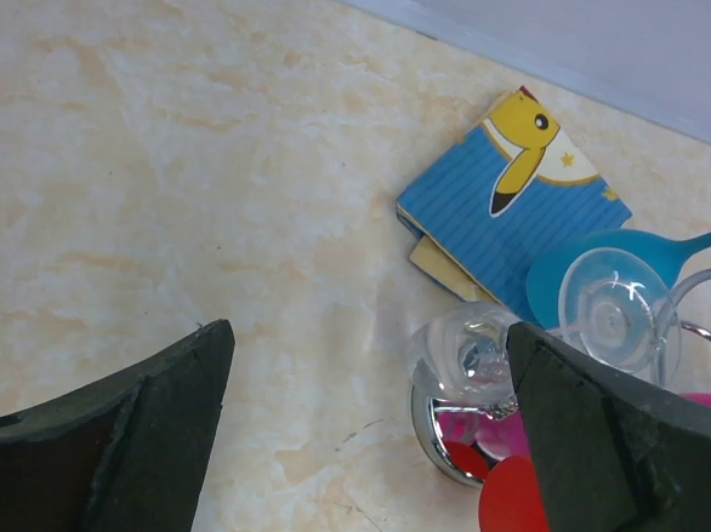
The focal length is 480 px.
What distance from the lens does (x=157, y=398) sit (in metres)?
0.099

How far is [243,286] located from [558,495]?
12.71 inches

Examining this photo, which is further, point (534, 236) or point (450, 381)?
point (534, 236)

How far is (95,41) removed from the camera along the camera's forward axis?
41.2cm

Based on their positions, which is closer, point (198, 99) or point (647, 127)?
point (198, 99)

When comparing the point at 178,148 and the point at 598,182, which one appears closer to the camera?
the point at 178,148

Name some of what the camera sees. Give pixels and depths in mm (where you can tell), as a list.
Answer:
- clear wine glass (461, 352)
- blue picture book (507, 181): 491 mm

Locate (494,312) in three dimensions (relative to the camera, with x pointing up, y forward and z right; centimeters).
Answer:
(-3.0, 30.8, 9.1)

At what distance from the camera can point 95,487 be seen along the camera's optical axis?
0.255ft

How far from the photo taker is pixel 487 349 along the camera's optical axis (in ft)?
0.985

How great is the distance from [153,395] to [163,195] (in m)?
0.331

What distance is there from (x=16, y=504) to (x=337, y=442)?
34.6cm

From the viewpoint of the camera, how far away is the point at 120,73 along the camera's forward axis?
1.351 ft

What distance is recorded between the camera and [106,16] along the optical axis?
1.383ft

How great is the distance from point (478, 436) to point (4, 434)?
0.397 meters

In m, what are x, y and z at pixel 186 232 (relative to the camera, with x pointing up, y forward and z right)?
(0.028, 0.393, -0.139)

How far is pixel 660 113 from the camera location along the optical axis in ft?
2.059

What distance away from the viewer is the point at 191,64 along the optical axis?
434mm
